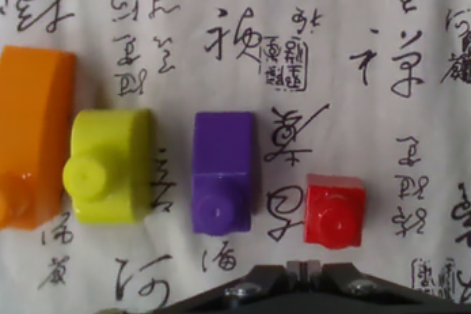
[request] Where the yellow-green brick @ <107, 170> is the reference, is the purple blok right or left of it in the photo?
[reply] Right
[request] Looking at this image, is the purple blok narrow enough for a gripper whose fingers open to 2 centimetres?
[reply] No
